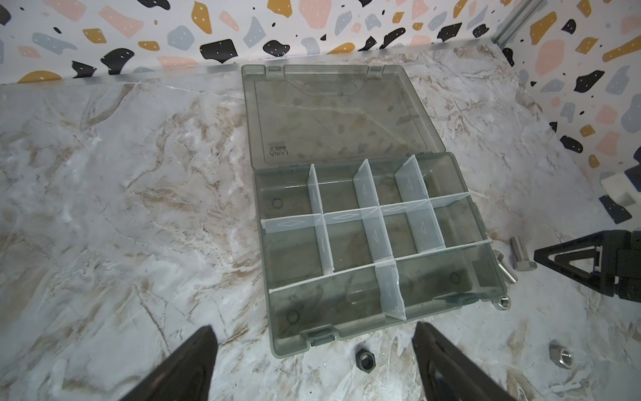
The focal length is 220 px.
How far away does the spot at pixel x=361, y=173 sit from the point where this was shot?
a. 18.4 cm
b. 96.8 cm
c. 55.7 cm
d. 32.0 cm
d
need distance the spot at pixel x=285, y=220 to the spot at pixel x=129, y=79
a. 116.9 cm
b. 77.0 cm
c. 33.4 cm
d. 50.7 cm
c
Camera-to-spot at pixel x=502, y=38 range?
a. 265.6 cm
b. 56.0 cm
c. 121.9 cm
b
